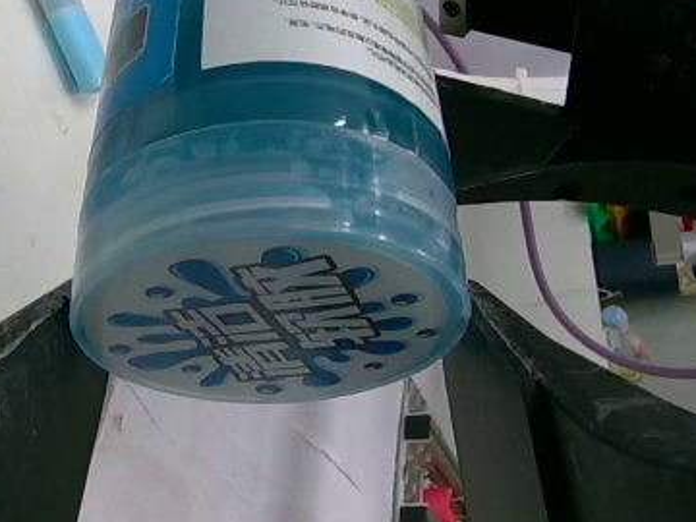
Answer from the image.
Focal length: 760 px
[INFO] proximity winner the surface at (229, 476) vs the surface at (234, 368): The surface at (234, 368)
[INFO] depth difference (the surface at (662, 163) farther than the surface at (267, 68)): 9.6 centimetres
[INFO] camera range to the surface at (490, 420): 11.1 centimetres
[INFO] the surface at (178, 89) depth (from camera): 11.0 centimetres
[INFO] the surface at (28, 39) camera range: 36.3 centimetres
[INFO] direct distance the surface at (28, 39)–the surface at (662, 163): 30.2 centimetres
